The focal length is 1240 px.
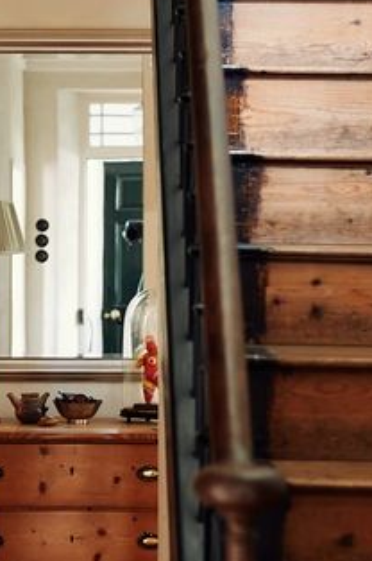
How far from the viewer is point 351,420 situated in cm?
233

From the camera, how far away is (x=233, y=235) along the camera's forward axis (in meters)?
1.63

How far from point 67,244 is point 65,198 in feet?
0.60

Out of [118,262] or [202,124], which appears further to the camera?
[118,262]

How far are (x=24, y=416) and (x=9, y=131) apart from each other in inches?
45.0

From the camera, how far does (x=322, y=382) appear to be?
7.61 feet

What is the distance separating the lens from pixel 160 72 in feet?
8.23

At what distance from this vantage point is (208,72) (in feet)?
5.85

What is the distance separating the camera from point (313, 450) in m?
2.31

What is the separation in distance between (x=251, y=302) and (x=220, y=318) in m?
0.96

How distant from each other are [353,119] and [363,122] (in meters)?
0.03

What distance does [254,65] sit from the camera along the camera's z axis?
294 cm

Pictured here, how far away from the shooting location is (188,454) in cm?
201

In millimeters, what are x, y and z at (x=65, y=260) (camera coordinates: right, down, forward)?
(-474, -77, 4846)

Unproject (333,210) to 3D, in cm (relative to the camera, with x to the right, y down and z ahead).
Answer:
(32, -15, 268)

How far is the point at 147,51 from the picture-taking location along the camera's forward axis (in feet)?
16.1

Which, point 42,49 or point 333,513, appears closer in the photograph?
point 333,513

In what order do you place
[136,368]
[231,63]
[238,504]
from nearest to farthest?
[238,504] < [231,63] < [136,368]

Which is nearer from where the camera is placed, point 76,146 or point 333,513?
point 333,513

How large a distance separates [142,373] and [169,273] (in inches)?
102

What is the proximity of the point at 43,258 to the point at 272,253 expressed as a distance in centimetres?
248

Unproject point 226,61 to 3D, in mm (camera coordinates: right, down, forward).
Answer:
(97, -528, 2990)

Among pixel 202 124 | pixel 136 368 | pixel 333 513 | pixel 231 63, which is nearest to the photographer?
pixel 202 124
